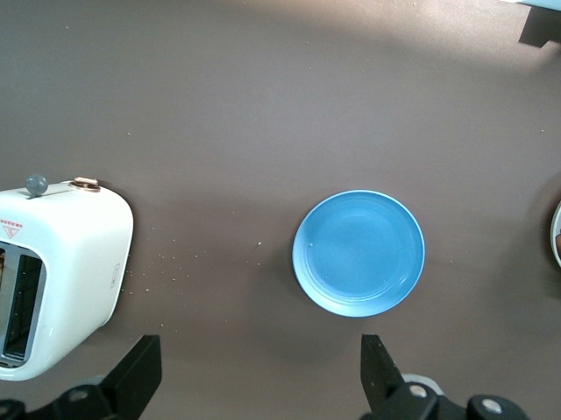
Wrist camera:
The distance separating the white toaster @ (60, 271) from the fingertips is three hundred nineteen millimetres.
